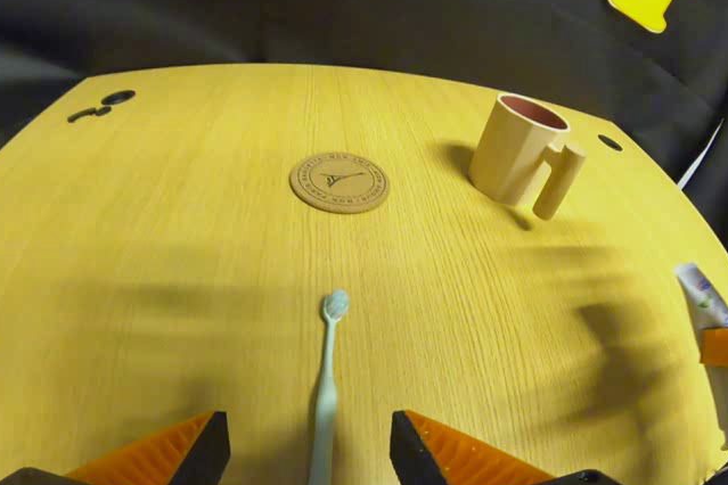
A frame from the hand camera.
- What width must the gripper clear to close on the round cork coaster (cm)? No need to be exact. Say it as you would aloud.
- nine centimetres
